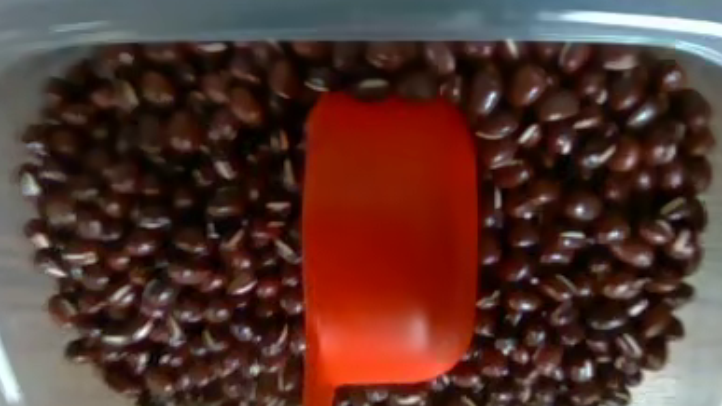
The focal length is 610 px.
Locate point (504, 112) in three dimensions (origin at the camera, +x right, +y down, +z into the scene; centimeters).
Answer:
(2.5, -1.6, 10.6)

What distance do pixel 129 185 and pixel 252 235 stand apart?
25mm

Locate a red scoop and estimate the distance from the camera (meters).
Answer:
(387, 241), 0.101 meters

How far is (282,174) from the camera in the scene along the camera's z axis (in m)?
0.117

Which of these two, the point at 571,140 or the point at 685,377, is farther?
the point at 685,377

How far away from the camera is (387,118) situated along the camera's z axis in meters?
0.104

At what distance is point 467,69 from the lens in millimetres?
104

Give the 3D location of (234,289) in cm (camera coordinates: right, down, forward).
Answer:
(-2.6, 1.8, 12.5)

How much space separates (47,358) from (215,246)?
0.107 metres

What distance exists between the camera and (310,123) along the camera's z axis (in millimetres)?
108

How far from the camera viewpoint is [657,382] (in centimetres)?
19.4

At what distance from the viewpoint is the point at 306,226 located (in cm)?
10.2

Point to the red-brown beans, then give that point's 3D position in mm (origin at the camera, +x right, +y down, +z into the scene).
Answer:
(583, 222), at (43, 4, 115)

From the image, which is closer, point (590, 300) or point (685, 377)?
point (590, 300)

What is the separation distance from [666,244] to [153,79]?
0.102m

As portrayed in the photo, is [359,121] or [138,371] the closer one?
[359,121]

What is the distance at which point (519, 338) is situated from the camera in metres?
0.127

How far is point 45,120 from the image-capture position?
0.385ft

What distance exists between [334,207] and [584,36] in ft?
0.152
